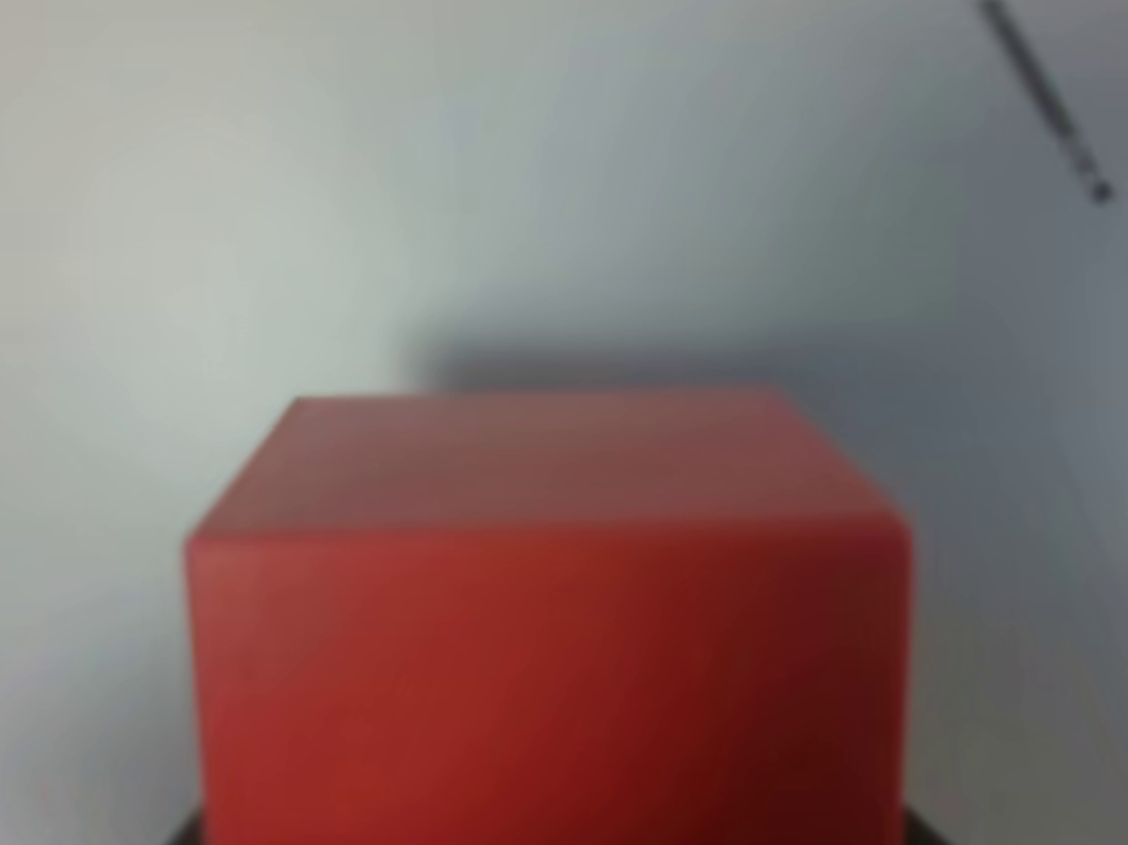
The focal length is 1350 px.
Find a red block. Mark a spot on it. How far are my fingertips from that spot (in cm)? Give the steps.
Where the fingertips would meet: pixel (527, 823), depth ≈ 12.0 cm
Red block: pixel (548, 690), depth ≈ 8.4 cm
Forward = object depth - fingertip depth = 8.4 - 12.0 = -3.6 cm
Right of the fingertips ≈ 0.0 cm
Down from the fingertips ≈ -1.7 cm
Total distance = sqrt(forward^2 + right^2 + down^2) = sqrt((-3.6)^2 + 0.0^2 + (-1.7)^2) = 4.0 cm
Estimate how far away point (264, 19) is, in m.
0.137
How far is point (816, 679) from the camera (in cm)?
8.3
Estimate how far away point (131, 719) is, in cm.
15.3
